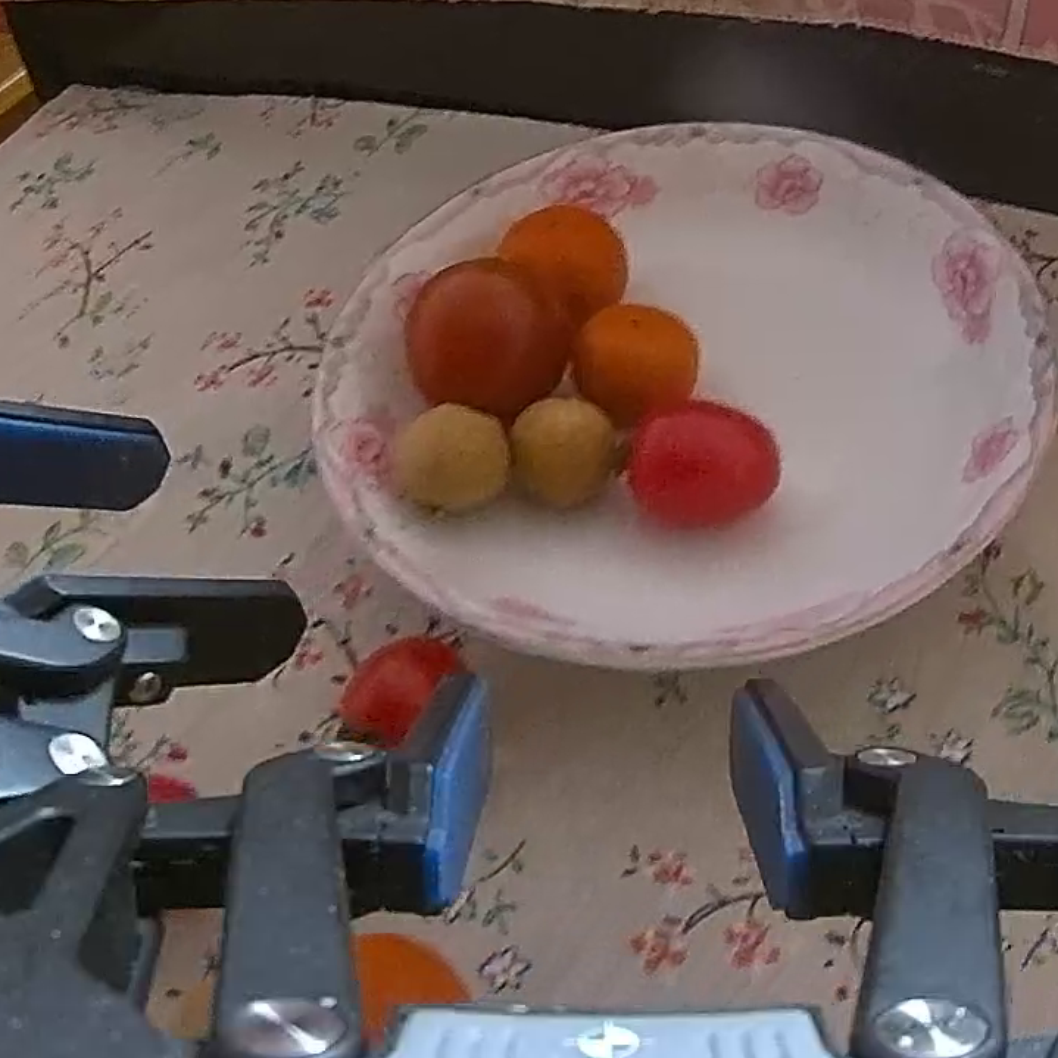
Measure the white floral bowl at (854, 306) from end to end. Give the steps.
Real size ≈ 17.8 cm
Opposite edges: (315, 396), (1055, 396)
Size in pixels = 1055 - 315 = 740 px
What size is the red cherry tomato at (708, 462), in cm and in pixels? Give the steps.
Real size ≈ 3.5 cm
Opposite edges: (627, 485), (776, 443)
Size in pixels = √((776 - 627)² + (485 - 443)²) = 155 px
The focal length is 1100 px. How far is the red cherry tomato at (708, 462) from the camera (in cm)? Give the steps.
Depth = focal length × real size / size in pixels = 1100 × 3.5 / 155 = 24.8 cm
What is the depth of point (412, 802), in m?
0.10
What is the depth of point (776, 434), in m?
0.28
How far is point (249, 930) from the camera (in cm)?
6.5
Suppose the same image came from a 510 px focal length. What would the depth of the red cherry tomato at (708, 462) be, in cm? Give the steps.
Depth = focal length × real size / size in pixels = 510 × 3.5 / 155 = 11.5 cm
